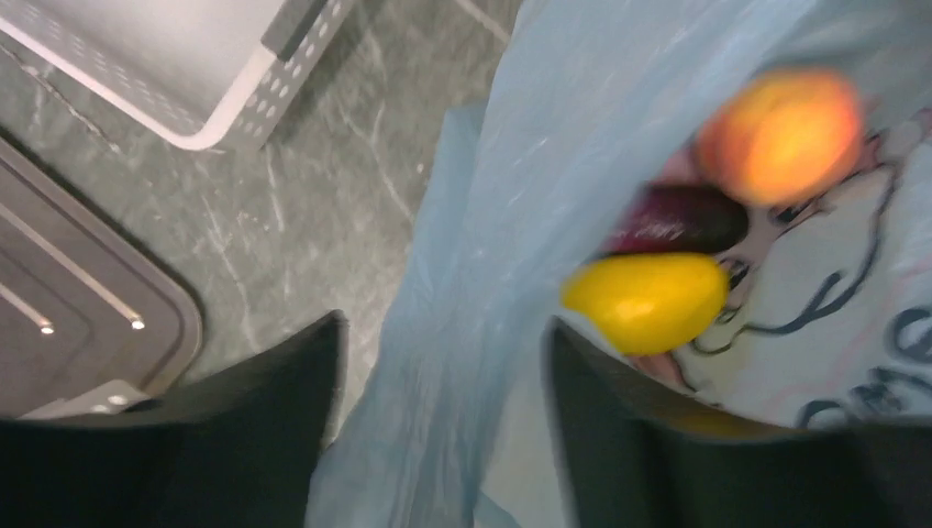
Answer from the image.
(1) I'd like to know the width of the yellow fruit seen at x=648, y=297.
Solution: 5.9 centimeters
(2) camera to the yellow fruit seen at x=648, y=297 distance pls
Solution: 27.5 centimeters
(3) Looking at this photo, what's the depth of the dark aubergine?
Solution: 28.8 centimeters
(4) What does the yellow fruit seen at x=648, y=297 measure lengthwise?
Solution: 9.2 centimeters
